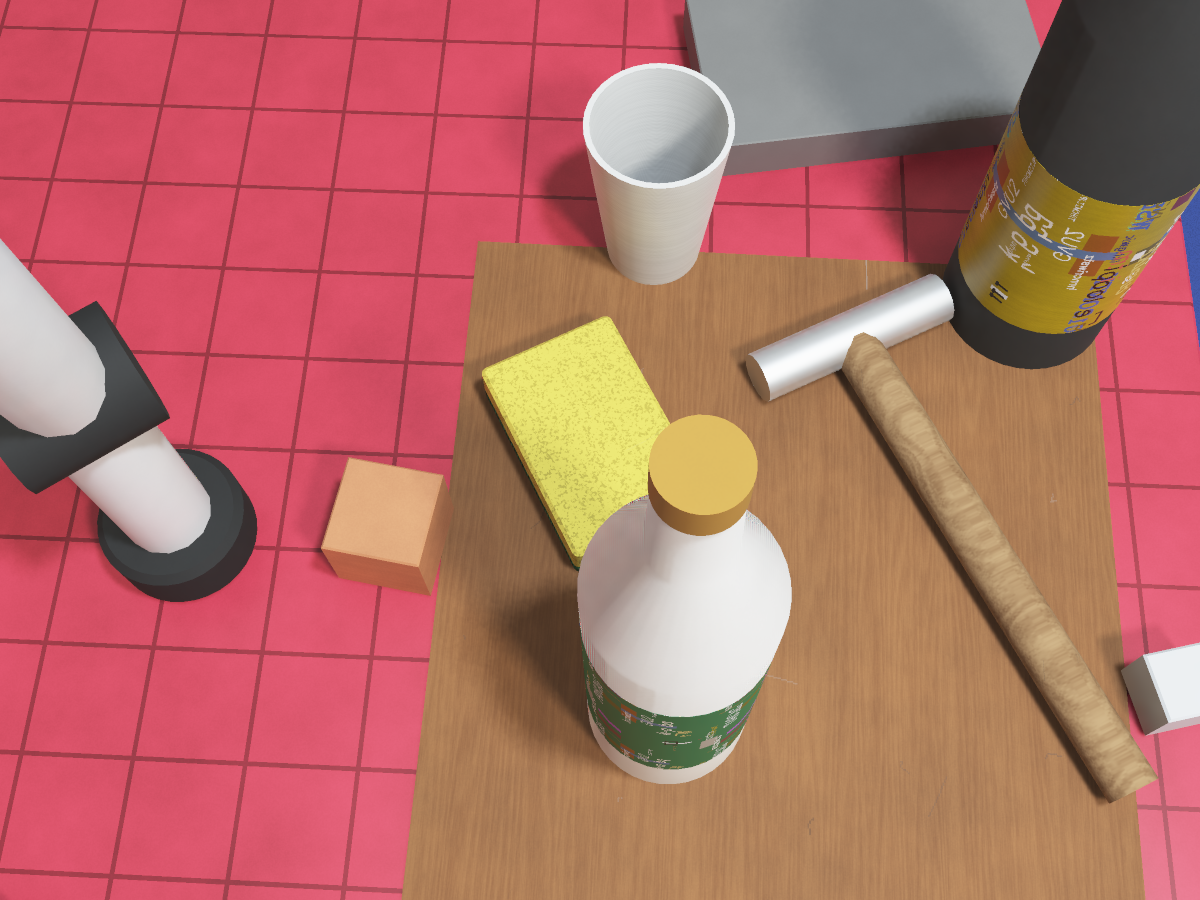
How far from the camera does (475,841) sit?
2.047 ft

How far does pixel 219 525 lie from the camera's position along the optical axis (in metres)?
0.650

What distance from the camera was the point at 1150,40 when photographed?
0.498 metres

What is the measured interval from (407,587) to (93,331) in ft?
0.696

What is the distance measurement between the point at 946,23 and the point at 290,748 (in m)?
0.535

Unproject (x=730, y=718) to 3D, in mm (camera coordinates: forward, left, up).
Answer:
(525, -51, -105)

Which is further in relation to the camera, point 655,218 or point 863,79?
point 863,79

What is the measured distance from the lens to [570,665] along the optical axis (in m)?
0.656

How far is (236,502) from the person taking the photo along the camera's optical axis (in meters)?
0.656

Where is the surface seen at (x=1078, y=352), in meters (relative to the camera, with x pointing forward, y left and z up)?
(0.713, -0.253, 0.052)

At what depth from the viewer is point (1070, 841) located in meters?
0.621

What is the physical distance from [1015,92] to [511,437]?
1.129ft

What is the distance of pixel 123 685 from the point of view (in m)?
0.656

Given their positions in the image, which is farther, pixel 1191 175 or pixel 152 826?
pixel 152 826

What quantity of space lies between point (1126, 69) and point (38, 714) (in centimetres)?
56.1

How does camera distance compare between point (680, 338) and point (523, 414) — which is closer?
point (523, 414)

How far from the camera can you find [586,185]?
30.17 inches
